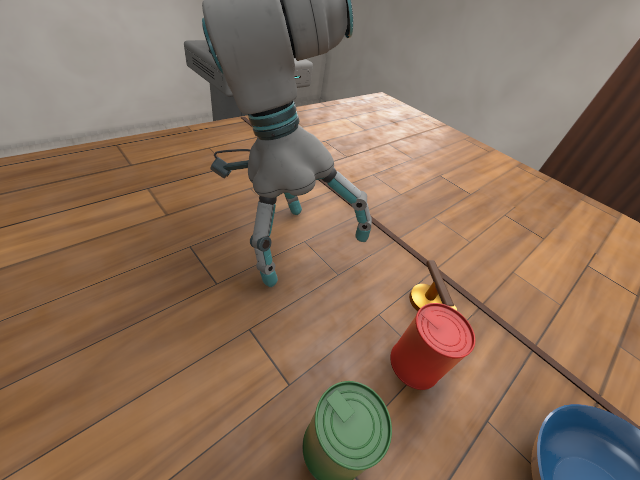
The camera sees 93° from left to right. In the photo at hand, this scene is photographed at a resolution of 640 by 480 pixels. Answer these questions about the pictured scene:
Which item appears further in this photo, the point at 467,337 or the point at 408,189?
the point at 408,189

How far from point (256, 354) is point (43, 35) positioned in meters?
2.328

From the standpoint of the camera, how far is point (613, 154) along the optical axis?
3.597ft

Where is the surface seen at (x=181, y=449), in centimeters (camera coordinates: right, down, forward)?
(-13.9, 21.1, 30.6)

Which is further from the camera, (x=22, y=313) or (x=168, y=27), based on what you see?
(x=168, y=27)

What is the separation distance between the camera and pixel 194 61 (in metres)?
0.974

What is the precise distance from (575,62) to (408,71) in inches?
42.79

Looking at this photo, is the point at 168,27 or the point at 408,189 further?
the point at 168,27

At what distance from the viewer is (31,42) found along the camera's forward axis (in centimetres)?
167.1

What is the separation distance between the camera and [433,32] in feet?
7.158

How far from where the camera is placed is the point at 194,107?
2.463 metres

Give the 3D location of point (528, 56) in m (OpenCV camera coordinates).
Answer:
(1.257, -1.106, 1.834)

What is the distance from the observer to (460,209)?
0.689 meters

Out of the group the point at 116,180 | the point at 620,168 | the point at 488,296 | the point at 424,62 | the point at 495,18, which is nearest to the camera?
the point at 488,296

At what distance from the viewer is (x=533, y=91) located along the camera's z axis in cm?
187.9

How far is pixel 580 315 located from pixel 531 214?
11.17 inches

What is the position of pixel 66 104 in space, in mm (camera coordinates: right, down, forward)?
(-1607, -859, 1929)

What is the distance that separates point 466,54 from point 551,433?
239.4 cm

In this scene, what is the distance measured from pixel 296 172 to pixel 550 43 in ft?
7.162

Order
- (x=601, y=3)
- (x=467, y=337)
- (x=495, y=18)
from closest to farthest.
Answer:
(x=467, y=337), (x=601, y=3), (x=495, y=18)

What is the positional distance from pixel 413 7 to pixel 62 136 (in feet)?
8.534

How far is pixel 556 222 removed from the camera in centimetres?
71.2

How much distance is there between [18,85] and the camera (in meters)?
1.739
